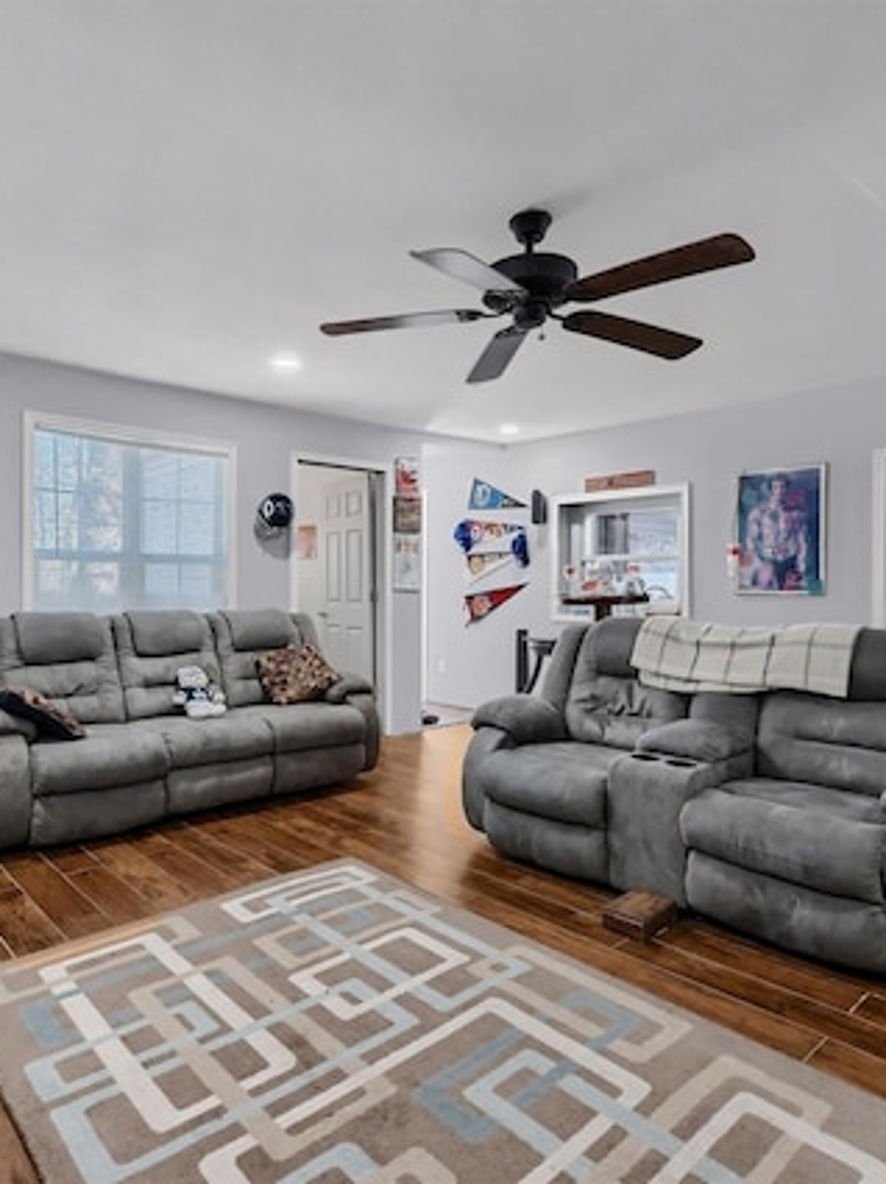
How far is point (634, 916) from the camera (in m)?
2.696
